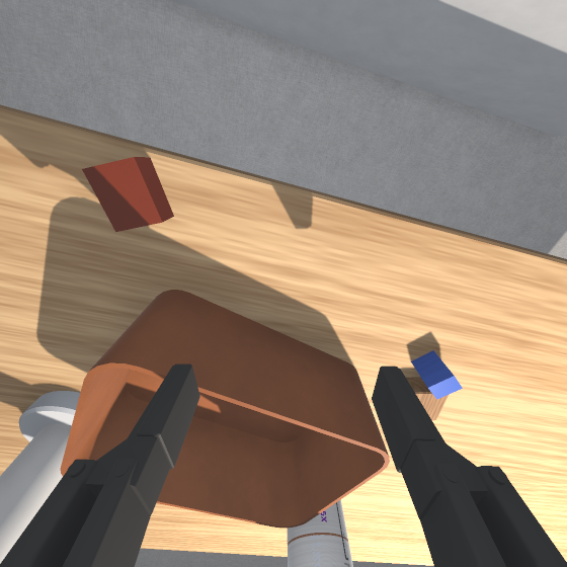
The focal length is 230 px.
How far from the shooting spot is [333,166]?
832mm

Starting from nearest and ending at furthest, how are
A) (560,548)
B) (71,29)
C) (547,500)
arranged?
(547,500) → (560,548) → (71,29)

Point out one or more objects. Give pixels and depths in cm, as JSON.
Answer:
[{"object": "bin", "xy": [228, 436], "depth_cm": 26.0}, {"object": "block", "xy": [130, 192], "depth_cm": 13.6}]

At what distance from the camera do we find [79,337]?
0.684 feet

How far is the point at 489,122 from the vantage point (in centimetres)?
77.8

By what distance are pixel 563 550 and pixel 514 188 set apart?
40.86 inches

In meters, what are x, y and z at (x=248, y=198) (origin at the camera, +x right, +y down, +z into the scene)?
(-0.023, -0.057, 0.156)

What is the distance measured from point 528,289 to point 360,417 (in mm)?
174

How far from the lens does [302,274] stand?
0.601ft

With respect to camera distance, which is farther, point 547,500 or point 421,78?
point 421,78

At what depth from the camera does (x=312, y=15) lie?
1.752ft

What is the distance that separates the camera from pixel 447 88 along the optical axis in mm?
688

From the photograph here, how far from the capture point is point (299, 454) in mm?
265

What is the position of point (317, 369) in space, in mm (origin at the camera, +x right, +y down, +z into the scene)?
(28, 72, 195)

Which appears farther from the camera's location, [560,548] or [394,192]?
[394,192]

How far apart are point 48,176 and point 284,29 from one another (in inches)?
31.05

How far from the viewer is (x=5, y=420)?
0.261 m

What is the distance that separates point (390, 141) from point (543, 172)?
0.593 meters
